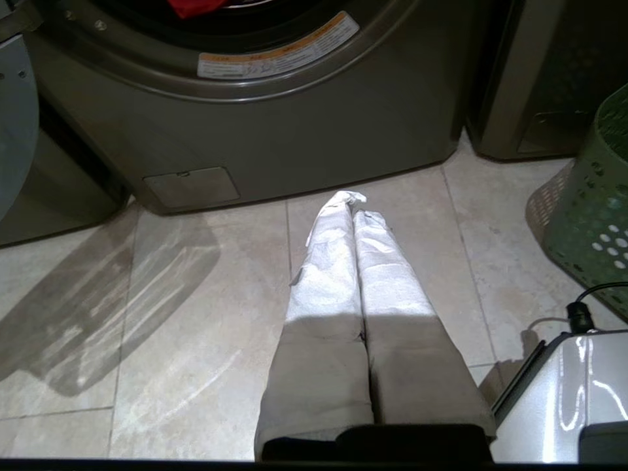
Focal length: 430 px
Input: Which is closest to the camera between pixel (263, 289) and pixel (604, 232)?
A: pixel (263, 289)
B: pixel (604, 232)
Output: B
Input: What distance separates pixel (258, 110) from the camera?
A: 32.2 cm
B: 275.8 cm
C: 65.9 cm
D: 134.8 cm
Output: C
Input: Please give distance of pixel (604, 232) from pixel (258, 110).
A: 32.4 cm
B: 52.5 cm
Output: B
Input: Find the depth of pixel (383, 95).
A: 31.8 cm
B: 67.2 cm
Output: B
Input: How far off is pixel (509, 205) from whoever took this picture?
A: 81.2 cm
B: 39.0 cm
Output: A
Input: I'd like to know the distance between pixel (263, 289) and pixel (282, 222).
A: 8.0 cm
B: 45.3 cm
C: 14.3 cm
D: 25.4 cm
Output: C
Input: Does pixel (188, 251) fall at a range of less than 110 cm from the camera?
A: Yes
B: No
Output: A
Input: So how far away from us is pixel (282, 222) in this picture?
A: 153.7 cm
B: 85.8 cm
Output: B
